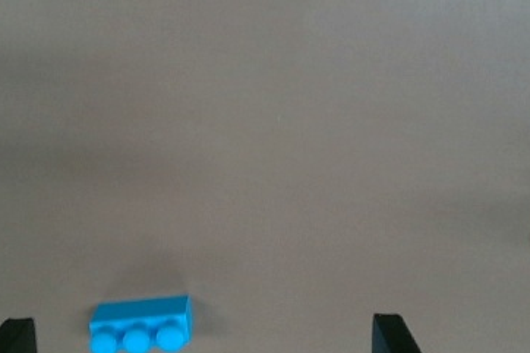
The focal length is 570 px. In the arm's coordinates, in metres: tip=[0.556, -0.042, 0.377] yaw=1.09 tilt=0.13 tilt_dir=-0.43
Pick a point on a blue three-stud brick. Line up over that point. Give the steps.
Blue three-stud brick: at (139, 324)
Where the gripper would land: (229, 90)
Error right in the image ≈ -0.092 m
Error up in the image ≈ -0.219 m
Image right, in the arm's axes = (cos(yaw), sin(yaw)) = (cos(1.09), sin(1.09)) = (0.462, 0.887)
Image up, in the arm's axes = (-sin(yaw), cos(yaw)) = (-0.887, 0.462)
Move = error right · image right + error up · image up = -0.092 · (0.462, 0.887) + (-0.219) · (-0.887, 0.462) = (0.152, -0.183) m
Target = tip + move = (0.556, -0.042) + (0.152, -0.183) = (0.708, -0.225) m
Length of the move = √(0.152² + (-0.183)²) = 0.238 m
Lined up to begin with (within 0.02 m)? 0.238 ≥ 0.02, so no
